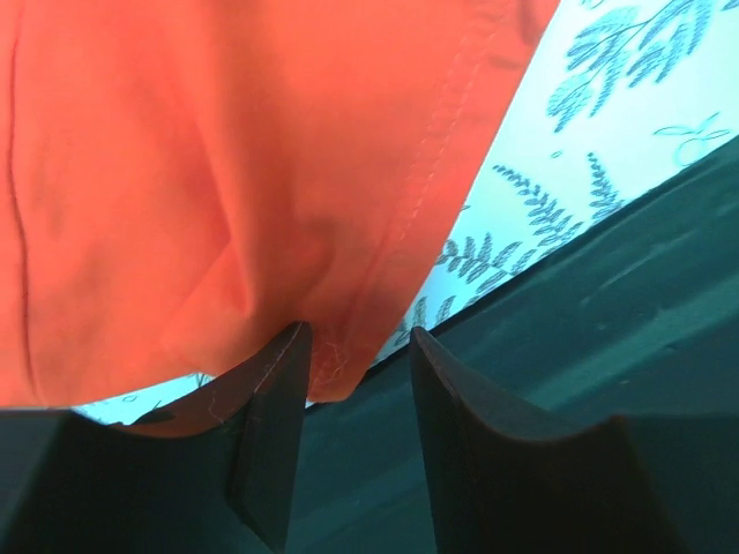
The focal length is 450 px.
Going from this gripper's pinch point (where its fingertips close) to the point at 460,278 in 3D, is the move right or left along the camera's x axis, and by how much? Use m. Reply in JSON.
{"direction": "right", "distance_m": 0.035}

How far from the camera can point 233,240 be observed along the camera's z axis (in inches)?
4.82

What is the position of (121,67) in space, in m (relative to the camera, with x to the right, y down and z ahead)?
(-0.060, -0.054, 0.113)

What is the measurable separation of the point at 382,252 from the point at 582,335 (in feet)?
0.276

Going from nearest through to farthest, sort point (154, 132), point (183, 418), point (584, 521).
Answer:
point (584, 521) → point (183, 418) → point (154, 132)

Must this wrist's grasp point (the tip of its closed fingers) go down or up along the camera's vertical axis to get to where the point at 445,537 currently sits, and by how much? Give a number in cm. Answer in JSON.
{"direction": "down", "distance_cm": 3.1}

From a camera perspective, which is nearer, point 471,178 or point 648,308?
point 471,178

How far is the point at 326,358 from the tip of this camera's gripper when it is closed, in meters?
0.015

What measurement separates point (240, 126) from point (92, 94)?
0.133ft

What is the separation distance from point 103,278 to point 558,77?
0.482 ft

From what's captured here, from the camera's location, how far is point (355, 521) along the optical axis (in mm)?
211

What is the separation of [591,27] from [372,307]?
99 mm

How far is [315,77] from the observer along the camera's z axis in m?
0.114

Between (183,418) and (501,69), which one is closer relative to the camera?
(183,418)

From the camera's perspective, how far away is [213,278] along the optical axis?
0.441 feet

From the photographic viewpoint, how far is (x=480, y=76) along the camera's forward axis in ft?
0.386

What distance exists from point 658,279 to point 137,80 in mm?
173

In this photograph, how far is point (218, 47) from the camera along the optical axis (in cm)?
10.5

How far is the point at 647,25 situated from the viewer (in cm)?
11.7

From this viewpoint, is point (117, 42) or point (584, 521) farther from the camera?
point (117, 42)

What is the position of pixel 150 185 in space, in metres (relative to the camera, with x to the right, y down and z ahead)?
(-0.060, -0.027, 0.128)

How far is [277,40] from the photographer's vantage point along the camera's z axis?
0.109m

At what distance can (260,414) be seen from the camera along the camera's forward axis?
0.080 m

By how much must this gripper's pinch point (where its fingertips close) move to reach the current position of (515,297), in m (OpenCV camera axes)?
(0.055, -0.012, 0.006)

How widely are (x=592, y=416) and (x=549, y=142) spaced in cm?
11.7

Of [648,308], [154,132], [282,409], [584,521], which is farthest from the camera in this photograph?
[648,308]

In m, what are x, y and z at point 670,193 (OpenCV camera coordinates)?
(0.097, -0.028, 0.140)
